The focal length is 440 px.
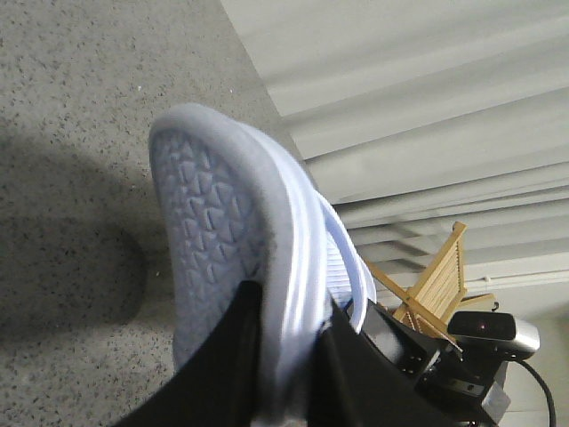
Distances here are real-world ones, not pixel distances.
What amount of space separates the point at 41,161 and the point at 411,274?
1220 millimetres

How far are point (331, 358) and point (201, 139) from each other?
78mm

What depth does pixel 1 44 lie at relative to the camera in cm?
22.4

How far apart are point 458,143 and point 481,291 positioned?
791mm

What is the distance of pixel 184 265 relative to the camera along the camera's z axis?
0.141 meters

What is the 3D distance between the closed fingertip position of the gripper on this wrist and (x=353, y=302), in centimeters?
14.9

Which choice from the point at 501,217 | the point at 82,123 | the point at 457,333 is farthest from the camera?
the point at 501,217

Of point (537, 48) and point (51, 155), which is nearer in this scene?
point (51, 155)

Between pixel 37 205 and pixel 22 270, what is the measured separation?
0.034 metres

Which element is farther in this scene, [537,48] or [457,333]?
[537,48]

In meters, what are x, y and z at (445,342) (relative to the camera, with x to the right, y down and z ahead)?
(0.125, 0.115, 0.343)

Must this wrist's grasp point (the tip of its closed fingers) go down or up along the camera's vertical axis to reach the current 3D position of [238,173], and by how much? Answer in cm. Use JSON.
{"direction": "up", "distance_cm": 3.9}

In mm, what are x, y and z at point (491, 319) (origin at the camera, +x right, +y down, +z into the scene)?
(170, 103, 366)

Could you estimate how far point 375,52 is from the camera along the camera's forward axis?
0.621 meters

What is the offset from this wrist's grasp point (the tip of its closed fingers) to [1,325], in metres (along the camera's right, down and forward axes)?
(-0.127, 0.025, 0.082)

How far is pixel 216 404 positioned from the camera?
0.214ft

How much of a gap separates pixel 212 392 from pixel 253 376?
0.021 metres

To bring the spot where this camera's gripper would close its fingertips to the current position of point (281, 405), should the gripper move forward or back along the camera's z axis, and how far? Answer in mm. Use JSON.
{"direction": "back", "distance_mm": 28}

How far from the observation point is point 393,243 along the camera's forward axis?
1165 millimetres

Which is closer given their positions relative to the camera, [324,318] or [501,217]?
[324,318]

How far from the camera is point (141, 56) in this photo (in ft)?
1.137

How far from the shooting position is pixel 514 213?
102.4 centimetres

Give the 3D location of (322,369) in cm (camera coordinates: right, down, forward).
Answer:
(0.7, 3.4, 8.6)

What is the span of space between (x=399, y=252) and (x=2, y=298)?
3.618 ft

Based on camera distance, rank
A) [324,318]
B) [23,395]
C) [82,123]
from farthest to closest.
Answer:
1. [82,123]
2. [23,395]
3. [324,318]

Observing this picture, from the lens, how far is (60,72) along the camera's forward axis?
10.23 inches

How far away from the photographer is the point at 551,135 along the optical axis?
77.6cm
